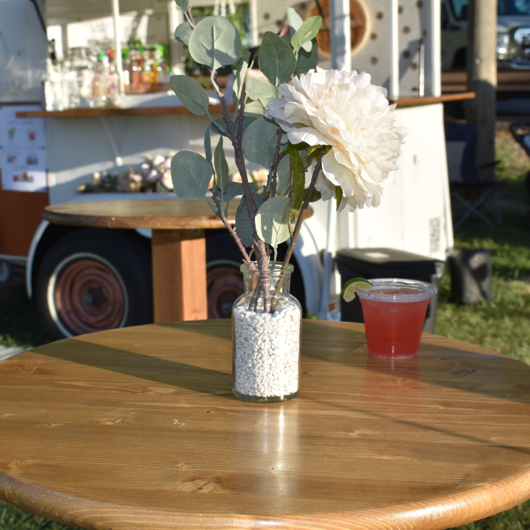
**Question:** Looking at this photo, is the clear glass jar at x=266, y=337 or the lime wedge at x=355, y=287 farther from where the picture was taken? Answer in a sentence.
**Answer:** Between the clear glass jar at x=266, y=337 and the lime wedge at x=355, y=287, the more distant from the lens is the lime wedge.

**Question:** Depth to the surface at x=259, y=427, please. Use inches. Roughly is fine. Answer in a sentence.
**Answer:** The camera is separated from the surface at x=259, y=427 by 39 inches.

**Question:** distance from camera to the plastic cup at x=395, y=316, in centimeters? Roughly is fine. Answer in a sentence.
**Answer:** The distance from the camera to the plastic cup at x=395, y=316 is 113 centimeters.

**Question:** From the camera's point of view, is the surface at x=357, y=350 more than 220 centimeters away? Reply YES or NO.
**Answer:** NO

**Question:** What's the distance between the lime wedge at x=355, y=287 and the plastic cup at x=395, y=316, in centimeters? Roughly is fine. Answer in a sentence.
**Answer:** A straight line from the lime wedge at x=355, y=287 to the plastic cup at x=395, y=316 would be 7 centimeters long.

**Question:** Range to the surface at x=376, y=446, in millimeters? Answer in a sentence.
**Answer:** The surface at x=376, y=446 lies at roughly 949 millimeters from the camera.

